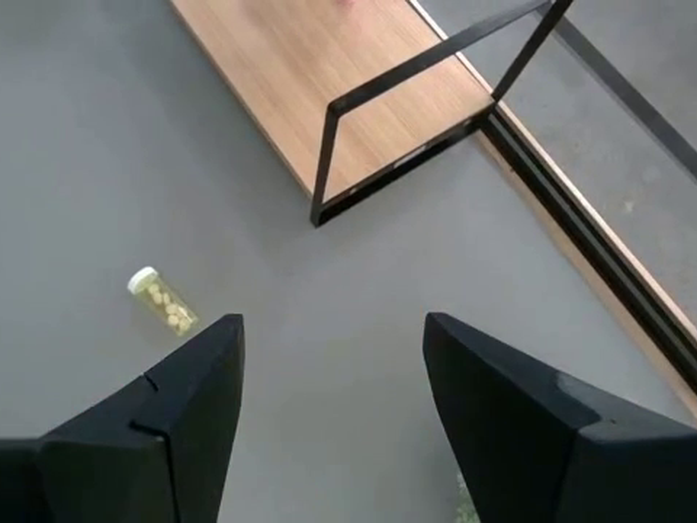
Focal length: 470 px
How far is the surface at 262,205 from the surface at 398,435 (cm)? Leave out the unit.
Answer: 23.1
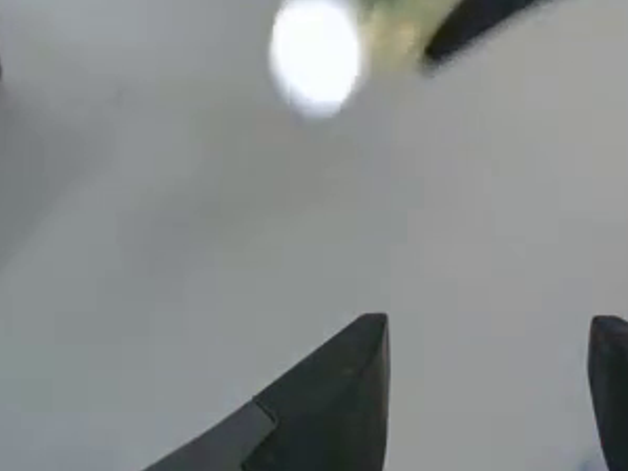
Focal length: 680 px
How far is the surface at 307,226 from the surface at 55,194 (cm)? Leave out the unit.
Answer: 11.1
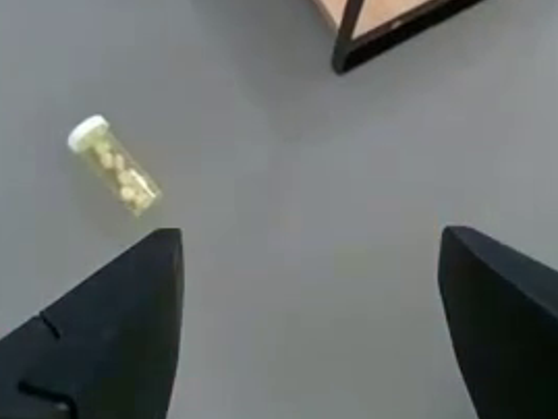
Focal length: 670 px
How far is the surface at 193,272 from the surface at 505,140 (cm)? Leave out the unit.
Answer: 20.7
